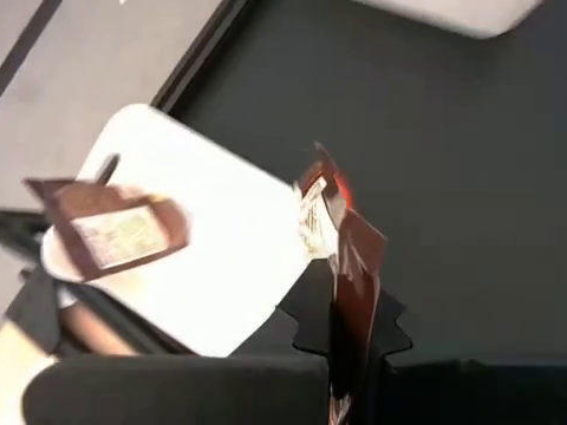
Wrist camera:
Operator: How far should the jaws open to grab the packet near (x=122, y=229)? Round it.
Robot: 10 centimetres
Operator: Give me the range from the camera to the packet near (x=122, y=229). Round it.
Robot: 27 centimetres
